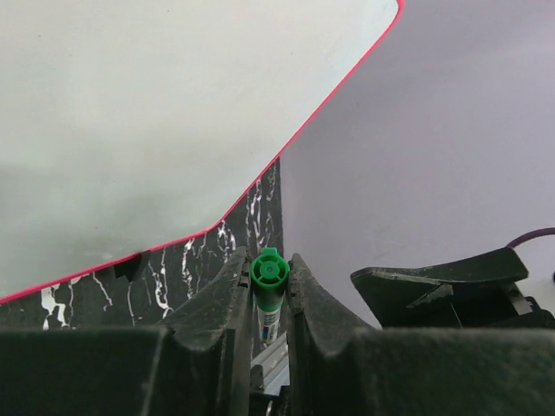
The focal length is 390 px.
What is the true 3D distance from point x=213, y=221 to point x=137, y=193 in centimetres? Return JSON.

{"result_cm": 18.2}

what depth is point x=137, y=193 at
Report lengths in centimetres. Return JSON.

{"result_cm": 25.4}

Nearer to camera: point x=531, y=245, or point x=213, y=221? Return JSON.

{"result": "point x=213, y=221"}

